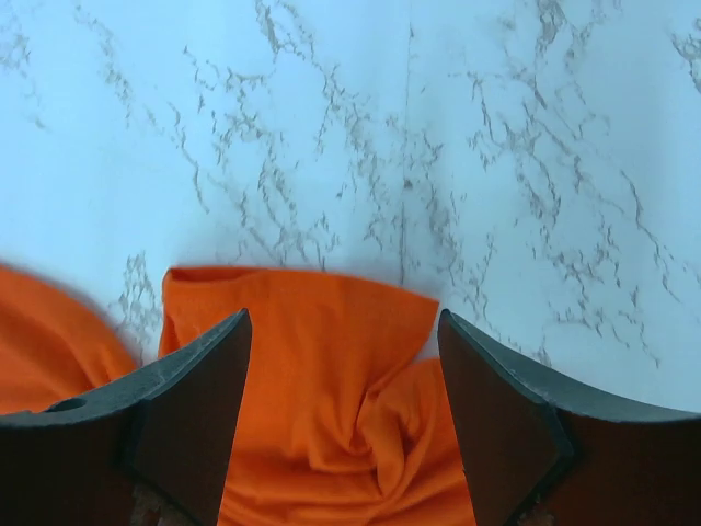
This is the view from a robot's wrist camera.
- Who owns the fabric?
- I can't tell who owns it from the photo.
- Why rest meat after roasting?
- Resting helps the meat keep more of its juices when it is cut.
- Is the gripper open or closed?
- The gripper is open.
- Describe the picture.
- A gripper's two dark fingers are over a rumpled orange cloth lying on a white, grey-veined marble-look surface.
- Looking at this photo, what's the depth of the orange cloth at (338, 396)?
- around 8.8 inches
